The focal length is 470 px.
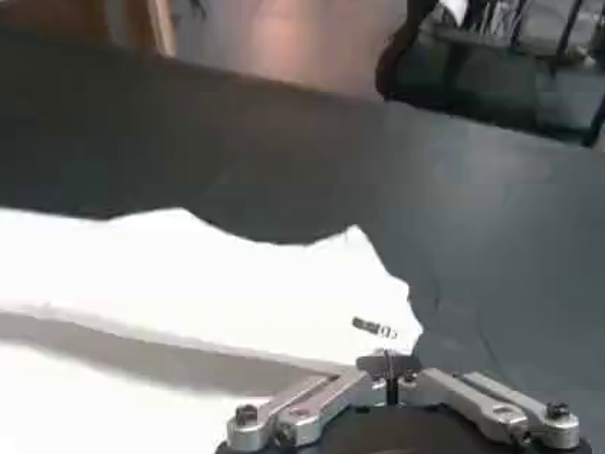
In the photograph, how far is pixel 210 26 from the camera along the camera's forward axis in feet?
10.406

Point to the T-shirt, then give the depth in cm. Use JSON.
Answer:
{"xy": [117, 288], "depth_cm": 28.8}

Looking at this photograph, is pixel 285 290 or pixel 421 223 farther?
pixel 421 223

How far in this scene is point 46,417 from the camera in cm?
23.6

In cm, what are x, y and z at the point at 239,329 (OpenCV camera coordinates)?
(-3.5, 5.8, 26.7)

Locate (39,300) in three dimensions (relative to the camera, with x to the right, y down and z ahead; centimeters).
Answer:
(-14.5, 4.2, 27.8)

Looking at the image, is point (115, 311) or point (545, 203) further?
point (545, 203)

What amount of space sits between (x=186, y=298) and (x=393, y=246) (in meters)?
0.153

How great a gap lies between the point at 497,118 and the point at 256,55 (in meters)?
1.763

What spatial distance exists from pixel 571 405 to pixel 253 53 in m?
2.899

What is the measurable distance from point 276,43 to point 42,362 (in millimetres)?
3032

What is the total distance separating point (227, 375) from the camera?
256mm

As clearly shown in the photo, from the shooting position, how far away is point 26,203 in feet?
1.232

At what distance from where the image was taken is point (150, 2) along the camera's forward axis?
3.578 ft

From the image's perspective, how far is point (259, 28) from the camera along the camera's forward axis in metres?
3.229

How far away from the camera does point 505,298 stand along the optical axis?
310 millimetres

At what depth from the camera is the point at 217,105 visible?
1.685 ft

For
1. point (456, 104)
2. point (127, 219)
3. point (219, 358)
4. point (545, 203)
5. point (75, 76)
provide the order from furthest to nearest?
point (456, 104) > point (75, 76) > point (545, 203) > point (127, 219) > point (219, 358)
